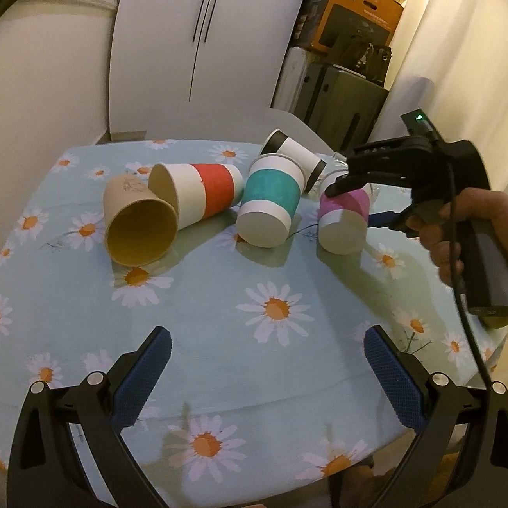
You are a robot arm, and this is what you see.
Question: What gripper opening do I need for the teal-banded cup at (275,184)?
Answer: about 5.6 cm

